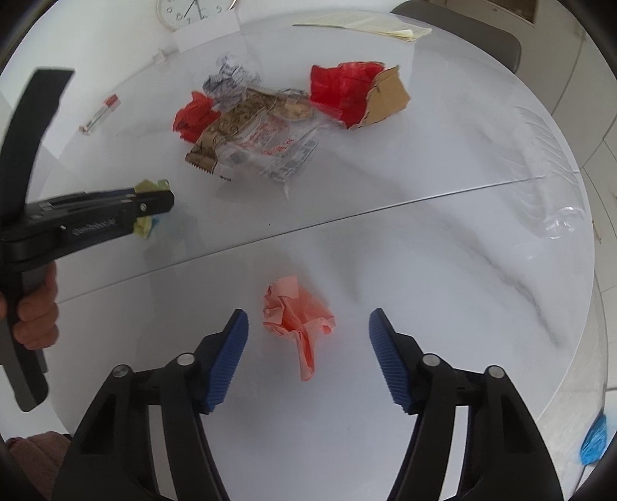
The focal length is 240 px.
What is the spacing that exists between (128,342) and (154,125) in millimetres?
297

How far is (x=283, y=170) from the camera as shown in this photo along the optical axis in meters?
0.186

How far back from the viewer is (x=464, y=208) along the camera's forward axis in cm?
15.6

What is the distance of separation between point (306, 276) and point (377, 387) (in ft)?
0.273

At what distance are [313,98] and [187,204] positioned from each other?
148mm

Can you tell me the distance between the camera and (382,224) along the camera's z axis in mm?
159

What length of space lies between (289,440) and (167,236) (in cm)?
18.1

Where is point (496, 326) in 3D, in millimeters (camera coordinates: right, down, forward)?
(131, 50, 121)

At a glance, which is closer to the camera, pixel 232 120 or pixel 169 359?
pixel 169 359

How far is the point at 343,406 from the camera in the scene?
0.392 ft

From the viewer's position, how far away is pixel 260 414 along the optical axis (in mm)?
122

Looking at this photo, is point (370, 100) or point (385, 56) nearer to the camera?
point (370, 100)

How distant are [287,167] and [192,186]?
91 mm

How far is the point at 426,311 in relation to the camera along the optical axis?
0.134 m

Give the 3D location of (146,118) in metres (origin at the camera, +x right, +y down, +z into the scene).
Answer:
(-0.267, -0.224, 0.276)

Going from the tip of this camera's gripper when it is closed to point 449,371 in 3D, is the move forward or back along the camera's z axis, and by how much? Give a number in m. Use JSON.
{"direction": "back", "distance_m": 0.065}

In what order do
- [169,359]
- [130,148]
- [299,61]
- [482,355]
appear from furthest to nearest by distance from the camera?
[299,61]
[130,148]
[169,359]
[482,355]

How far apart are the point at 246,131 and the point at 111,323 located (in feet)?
0.680

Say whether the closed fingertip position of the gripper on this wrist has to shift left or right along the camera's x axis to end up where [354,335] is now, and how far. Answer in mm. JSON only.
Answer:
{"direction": "right", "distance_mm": 26}

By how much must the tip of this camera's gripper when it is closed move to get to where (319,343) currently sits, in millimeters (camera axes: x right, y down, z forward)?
(6, 18, 6)

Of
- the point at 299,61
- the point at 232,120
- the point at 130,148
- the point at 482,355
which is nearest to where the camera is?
the point at 482,355

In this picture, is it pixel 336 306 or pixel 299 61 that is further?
pixel 299 61

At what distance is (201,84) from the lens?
0.938ft

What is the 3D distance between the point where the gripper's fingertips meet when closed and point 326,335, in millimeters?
18

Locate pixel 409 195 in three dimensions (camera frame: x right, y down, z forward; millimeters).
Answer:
(77, -44, 165)

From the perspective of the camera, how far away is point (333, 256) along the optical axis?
0.154m

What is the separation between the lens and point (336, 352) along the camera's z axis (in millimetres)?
133
